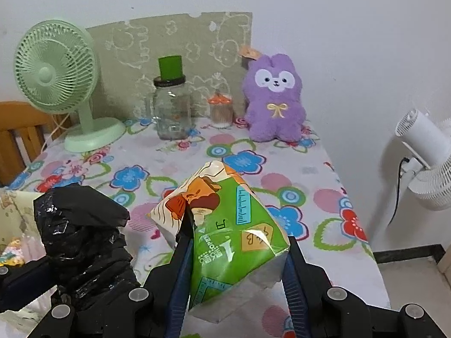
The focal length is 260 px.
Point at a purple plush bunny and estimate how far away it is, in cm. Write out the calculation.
Pixel: (276, 112)
Opposite edges: (248, 101), (300, 96)
Size in pixels = √((300 − 248)² + (101 − 96)²) = 52 px
Actual size ≈ 12.0 cm
Distance = focal length × actual size / size in pixels = 260 × 12.0 / 52 = 60.0 cm
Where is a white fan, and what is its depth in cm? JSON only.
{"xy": [447, 167], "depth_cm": 51.7}
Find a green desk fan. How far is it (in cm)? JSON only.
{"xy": [54, 62], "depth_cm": 39.5}
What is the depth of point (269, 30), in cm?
58.0
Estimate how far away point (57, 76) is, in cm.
41.3
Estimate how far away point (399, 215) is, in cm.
94.7
